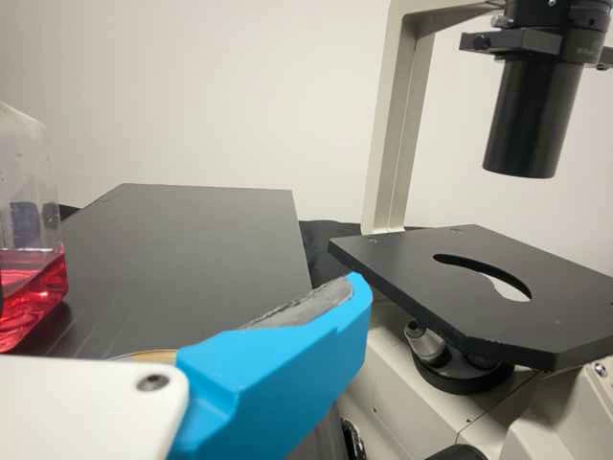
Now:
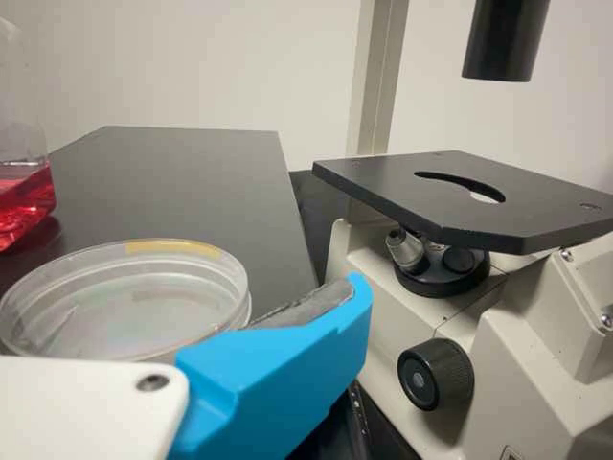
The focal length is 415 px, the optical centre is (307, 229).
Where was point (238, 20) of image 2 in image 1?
[257, 77]
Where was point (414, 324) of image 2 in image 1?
[435, 423]
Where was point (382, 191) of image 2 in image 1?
[399, 281]
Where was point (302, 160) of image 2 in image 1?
[314, 210]
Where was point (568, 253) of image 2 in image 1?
[602, 367]
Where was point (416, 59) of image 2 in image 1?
[429, 117]
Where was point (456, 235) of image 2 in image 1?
[483, 345]
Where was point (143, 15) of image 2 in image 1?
[166, 71]
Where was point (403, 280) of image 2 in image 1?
[423, 371]
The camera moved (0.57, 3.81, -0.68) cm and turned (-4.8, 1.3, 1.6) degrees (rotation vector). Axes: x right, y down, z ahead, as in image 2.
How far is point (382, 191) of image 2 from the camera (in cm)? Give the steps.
Same point in image 1: (399, 281)
Lens distortion: small
Corrected for the turn = (399, 281) rotated by (4.8, -1.3, -1.6) degrees = (390, 243)
Shift in y = 243 − 191 = 52 px
Pixels from centre = 243 − 229 = 14 px
Depth = (focal length × move down − pixels from centre × move ahead) ÷ shift = (415 × 3.81 − 14 × (-0.68)) ÷ 52 = (1581.15 − (-9.52)) ÷ 52 = 1590.67 ÷ 52 = 30.6 cm
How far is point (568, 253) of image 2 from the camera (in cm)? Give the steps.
Same point in image 1: (602, 367)
Lens distortion: small
Corrected for the turn = (602, 367) rotated by (4.8, -1.3, -1.6) degrees = (585, 320)
Shift in y = 320 − 253 = 67 px
Pixels from centre = 320 − 229 = 91 px
Depth = (focal length × move down − pixels from centre × move ahead) ÷ shift = (415 × 3.81 − 91 × (-0.68)) ÷ 67 = (1581.15 − (-61.88)) ÷ 67 = 1643.03 ÷ 67 = 24.5 cm
